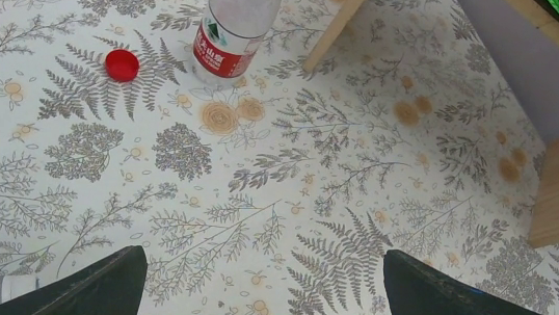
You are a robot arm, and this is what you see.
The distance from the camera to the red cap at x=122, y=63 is 40.4 cm.
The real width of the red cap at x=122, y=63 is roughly 3.2 cm.
